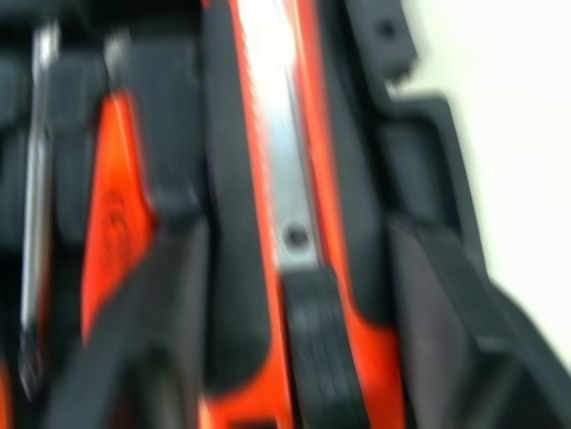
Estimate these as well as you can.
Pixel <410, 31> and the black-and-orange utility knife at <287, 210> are 5 centimetres apart.
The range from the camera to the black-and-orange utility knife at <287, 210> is 11 centimetres.
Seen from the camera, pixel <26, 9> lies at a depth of 11 centimetres.
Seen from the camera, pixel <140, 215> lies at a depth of 10 centimetres.
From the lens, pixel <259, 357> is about 9 centimetres away.
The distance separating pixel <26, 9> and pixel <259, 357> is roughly 11 centimetres.
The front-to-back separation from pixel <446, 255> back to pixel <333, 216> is 2 centimetres.
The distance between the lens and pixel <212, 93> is 10 centimetres.
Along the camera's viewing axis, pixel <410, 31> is 11 centimetres out.
